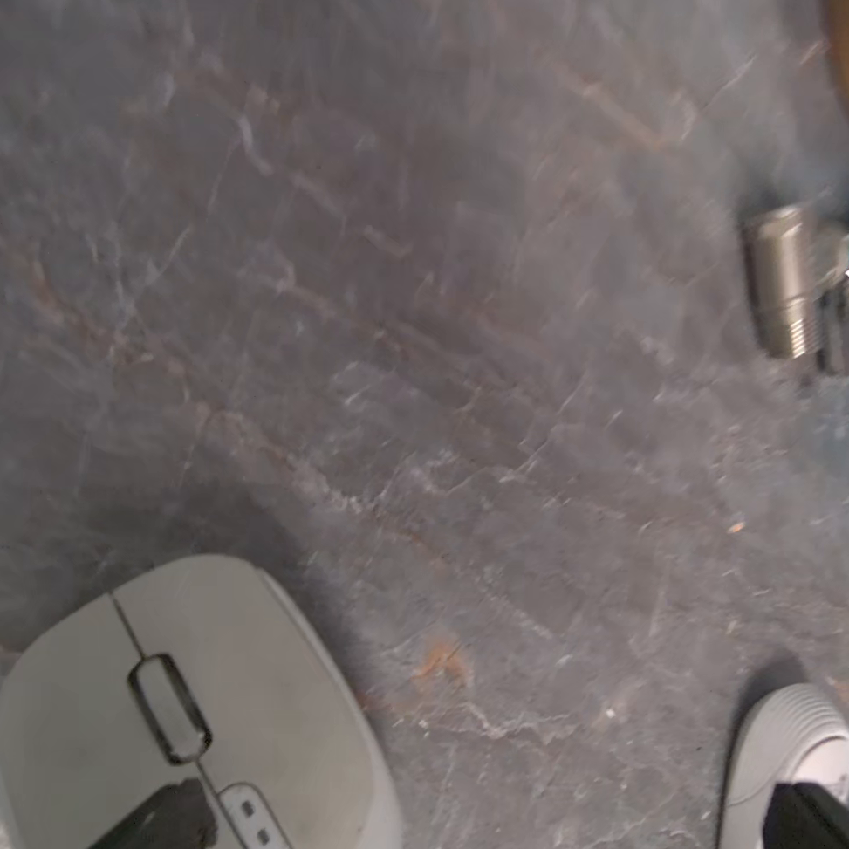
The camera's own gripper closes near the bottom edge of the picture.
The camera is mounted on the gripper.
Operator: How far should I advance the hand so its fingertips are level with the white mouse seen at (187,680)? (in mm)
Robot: 25
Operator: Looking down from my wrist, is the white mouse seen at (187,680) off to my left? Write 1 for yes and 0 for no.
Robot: 1
